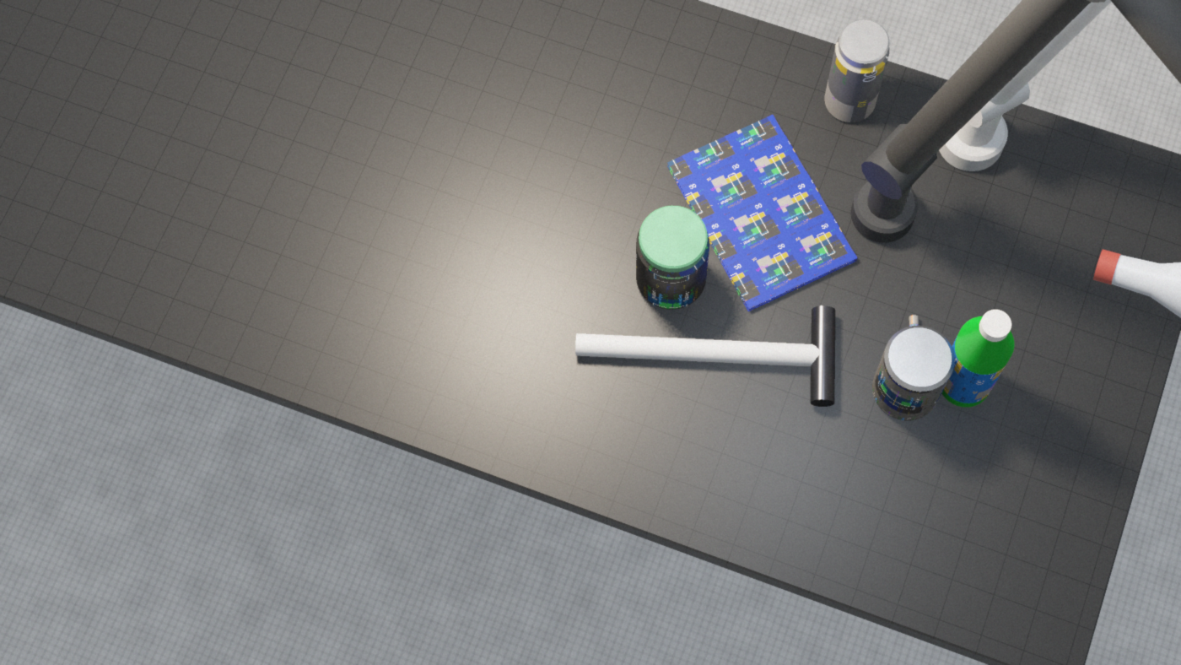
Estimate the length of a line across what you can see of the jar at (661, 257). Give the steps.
True size ≈ 7.8 cm
Opposite edges: (636, 257), (708, 257)
Size in pixels = 708 - 636 = 72 px
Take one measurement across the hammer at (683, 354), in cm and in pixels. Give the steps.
True size ≈ 28.7 cm
Opposite edges: (575, 353), (834, 356)
Size in pixels = √((834 - 575)² + (356 - 353)²) = 259 px
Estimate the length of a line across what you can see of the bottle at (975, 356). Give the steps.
True size ≈ 5.7 cm
Opposite edges: (952, 345), (1002, 370)
Size in pixels = √((1002 - 952)² + (370 - 345)²) = 56 px
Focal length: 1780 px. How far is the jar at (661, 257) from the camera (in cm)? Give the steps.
Distance = focal length · true size / size in pixels = 1780 · 7.8 / 72 = 192.8 cm
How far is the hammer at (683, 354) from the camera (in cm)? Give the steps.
Distance = focal length · true size / size in pixels = 1780 · 28.7 / 259 = 197.2 cm
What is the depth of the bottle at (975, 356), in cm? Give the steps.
Distance = focal length · true size / size in pixels = 1780 · 5.7 / 56 = 181.2 cm
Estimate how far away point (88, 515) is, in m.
2.879
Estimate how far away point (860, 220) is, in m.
2.024
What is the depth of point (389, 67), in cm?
214.0
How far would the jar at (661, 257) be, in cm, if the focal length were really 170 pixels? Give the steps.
Distance = focal length · true size / size in pixels = 170 · 7.8 / 72 = 18.4 cm
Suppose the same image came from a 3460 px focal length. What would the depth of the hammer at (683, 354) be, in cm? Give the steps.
Distance = focal length · true size / size in pixels = 3460 · 28.7 / 259 = 383.4 cm
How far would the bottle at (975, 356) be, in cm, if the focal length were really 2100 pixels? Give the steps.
Distance = focal length · true size / size in pixels = 2100 · 5.7 / 56 = 213.8 cm
